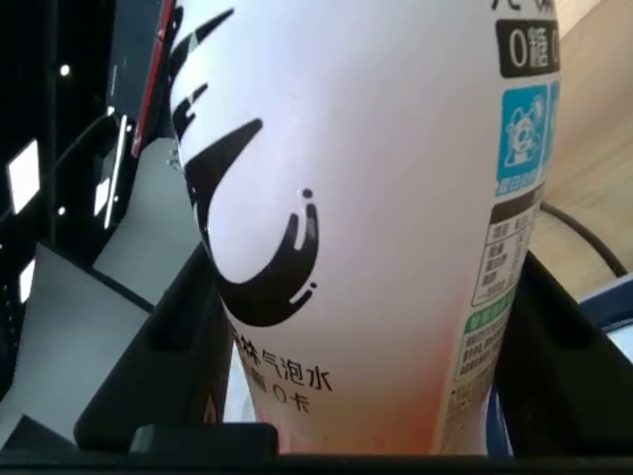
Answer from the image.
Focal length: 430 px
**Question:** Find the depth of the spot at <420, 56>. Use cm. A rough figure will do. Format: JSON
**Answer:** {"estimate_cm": 6}

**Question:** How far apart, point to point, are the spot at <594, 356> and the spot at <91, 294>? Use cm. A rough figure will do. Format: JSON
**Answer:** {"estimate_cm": 64}

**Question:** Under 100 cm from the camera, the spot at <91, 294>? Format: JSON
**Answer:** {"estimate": true}

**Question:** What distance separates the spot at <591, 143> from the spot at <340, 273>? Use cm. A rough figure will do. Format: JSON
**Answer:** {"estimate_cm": 28}

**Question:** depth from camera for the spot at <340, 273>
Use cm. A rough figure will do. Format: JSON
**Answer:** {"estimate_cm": 7}

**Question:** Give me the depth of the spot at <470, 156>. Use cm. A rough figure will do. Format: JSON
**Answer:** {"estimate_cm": 6}

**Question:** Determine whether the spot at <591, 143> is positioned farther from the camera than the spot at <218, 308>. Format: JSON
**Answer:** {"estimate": true}

